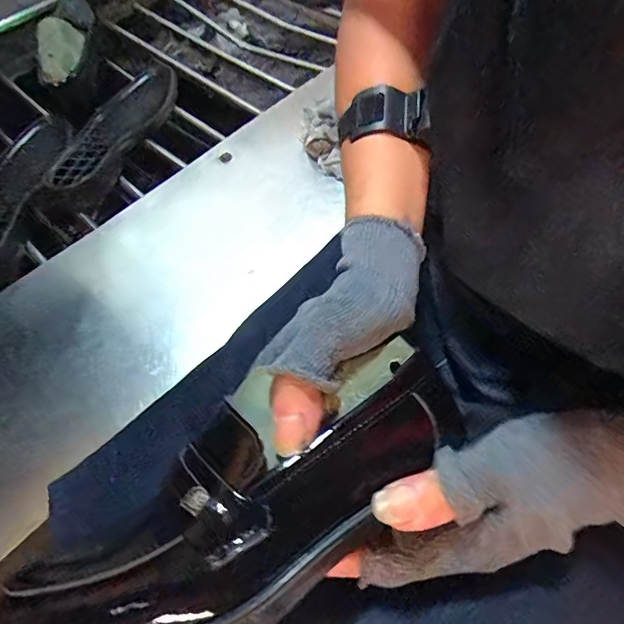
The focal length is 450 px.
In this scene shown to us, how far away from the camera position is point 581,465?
0.721 ft

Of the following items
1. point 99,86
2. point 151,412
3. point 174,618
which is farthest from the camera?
point 99,86

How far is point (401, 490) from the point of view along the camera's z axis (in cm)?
22.4

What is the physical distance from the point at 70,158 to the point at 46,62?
0.12 meters

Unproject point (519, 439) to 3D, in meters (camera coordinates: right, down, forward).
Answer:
(0.108, 0.066, 0.235)

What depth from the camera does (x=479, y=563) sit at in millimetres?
227

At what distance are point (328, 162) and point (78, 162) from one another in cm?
31.9

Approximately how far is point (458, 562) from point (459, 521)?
24mm

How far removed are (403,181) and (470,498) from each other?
0.671 feet

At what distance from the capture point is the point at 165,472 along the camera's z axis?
289mm

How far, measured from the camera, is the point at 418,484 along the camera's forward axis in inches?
8.89

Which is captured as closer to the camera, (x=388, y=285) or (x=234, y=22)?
(x=388, y=285)

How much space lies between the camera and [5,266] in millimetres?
525

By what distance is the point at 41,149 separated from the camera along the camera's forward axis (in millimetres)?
615

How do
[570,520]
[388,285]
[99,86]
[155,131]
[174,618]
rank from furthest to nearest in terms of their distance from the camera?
1. [99,86]
2. [155,131]
3. [388,285]
4. [570,520]
5. [174,618]

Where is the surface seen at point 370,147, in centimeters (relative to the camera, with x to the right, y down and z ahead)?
(4.1, -11.4, 31.2)

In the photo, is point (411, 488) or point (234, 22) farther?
point (234, 22)

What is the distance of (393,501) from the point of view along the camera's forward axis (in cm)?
22.1

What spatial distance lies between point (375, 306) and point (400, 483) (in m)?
0.10

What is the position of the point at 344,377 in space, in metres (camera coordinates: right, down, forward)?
(0.019, 0.037, 0.257)

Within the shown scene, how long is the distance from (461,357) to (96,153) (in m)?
0.50

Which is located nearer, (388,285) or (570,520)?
(570,520)

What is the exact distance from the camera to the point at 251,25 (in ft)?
2.94
